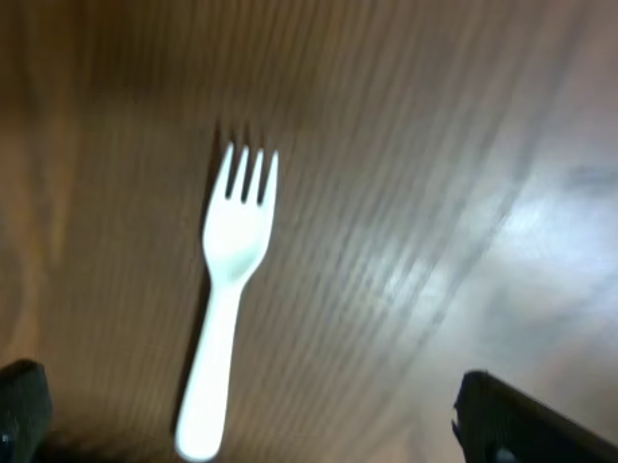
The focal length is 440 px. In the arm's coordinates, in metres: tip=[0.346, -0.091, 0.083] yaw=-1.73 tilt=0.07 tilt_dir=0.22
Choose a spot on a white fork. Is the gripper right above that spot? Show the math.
White fork: pixel (236, 234)
Spot straight below the gripper: (255, 249)
Error right in the picture ≈ -0.008 m
Error up in the picture ≈ 0.006 m
Picture right, in the arm's axes = (cos(yaw), sin(yaw)) = (cos(-1.73), sin(-1.73)) = (-0.159, -0.987)
Picture up, in the arm's axes = (-sin(yaw), cos(yaw)) = (0.987, -0.159)
Move = error right · picture right + error up · picture up = -0.008 · (-0.159, -0.987) + 0.006 · (0.987, -0.159) = (0.007, 0.007) m
Target = tip + move = (0.346, -0.091) + (0.007, 0.007) = (0.353, -0.084) m
Distance to move = √(0.007² + 0.007²) = 0.010 m
Lined up (within 0.02 m)? 0.010 < 0.02, so yes
